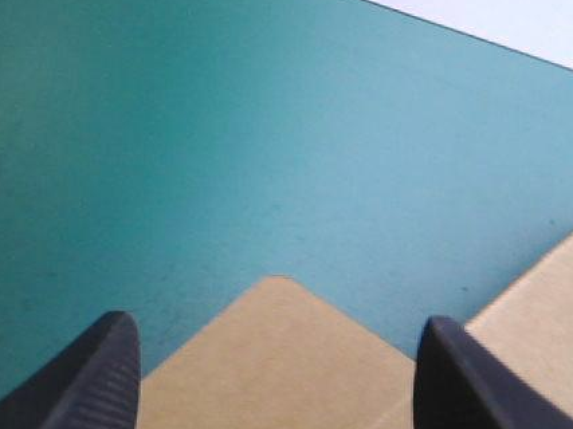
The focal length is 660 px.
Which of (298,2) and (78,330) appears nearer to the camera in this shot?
(78,330)

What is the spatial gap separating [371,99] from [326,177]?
0.08m

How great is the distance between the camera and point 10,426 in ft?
0.27

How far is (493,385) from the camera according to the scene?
0.312ft

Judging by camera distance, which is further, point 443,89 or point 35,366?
point 443,89

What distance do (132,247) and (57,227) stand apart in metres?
0.06

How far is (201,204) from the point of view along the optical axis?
1.571 ft

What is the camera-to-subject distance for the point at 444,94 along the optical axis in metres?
0.53

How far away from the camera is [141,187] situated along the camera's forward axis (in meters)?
0.48

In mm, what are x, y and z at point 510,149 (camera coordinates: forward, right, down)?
(513, 172, -50)

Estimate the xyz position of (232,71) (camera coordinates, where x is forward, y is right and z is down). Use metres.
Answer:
(0.520, -0.043, -0.113)

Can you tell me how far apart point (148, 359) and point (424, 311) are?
0.19 meters

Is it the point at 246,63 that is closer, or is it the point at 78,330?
the point at 78,330

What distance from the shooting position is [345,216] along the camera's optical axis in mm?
484

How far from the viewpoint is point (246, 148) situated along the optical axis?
49.8 centimetres

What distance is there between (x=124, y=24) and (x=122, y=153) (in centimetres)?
11.6

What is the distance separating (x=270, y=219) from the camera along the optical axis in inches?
18.87

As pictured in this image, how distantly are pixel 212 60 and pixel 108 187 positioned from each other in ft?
0.43

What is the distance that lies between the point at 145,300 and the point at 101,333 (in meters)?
0.35

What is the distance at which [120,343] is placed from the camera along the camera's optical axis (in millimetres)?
107

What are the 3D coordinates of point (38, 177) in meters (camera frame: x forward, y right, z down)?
(0.477, -0.180, -0.027)
